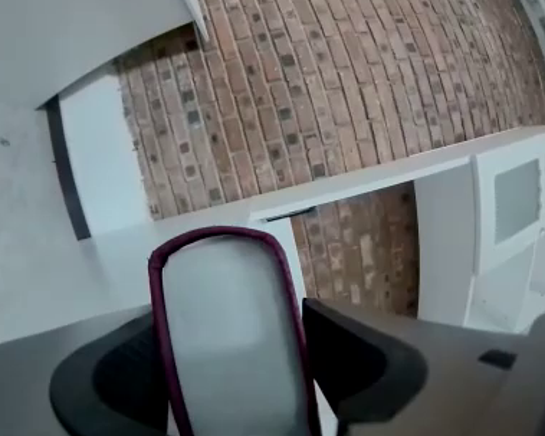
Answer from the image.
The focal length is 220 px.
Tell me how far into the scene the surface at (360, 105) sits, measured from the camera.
0.656 meters.

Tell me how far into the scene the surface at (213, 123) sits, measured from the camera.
0.649 meters.

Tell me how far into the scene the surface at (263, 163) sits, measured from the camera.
0.690 meters.

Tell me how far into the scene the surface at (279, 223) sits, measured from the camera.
0.656 meters.

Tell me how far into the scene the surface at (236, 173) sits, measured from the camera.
0.694 meters.

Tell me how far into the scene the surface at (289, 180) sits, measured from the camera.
0.708 meters.

